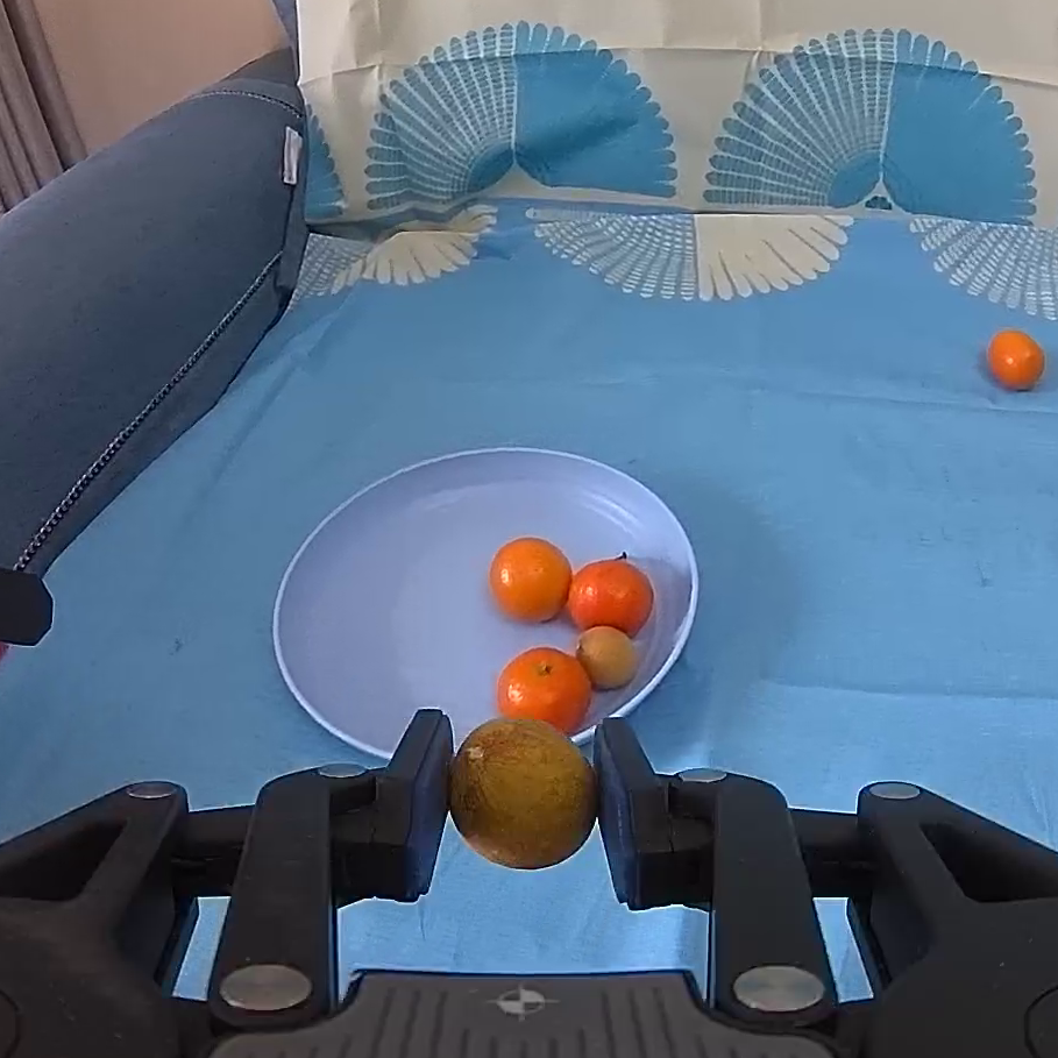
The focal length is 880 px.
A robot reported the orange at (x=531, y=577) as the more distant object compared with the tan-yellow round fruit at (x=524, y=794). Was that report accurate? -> Yes
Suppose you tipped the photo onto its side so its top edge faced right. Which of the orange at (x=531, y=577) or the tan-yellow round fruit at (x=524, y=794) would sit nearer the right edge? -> The orange
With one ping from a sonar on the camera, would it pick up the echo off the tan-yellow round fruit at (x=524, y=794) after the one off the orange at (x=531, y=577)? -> No
